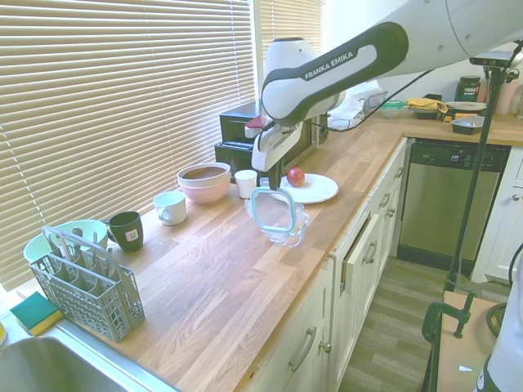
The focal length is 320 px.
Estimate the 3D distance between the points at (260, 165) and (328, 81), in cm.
25.1
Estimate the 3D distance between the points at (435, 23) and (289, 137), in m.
0.397
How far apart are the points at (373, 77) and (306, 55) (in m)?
0.190
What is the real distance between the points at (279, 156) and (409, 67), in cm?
35.0
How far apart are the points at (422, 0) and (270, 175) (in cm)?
46.9
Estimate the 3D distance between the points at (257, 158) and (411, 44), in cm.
35.2
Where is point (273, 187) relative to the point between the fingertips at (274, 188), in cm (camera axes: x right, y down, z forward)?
-0.2, -0.2, -1.0
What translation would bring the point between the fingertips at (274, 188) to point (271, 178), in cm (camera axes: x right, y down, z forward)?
-0.7, -2.4, -2.8
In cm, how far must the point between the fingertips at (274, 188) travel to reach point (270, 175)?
4.4
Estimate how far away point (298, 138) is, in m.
0.815
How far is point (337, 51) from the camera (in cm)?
45.5
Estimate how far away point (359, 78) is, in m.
0.452
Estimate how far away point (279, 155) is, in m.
0.735
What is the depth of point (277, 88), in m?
0.528
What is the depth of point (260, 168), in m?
0.685
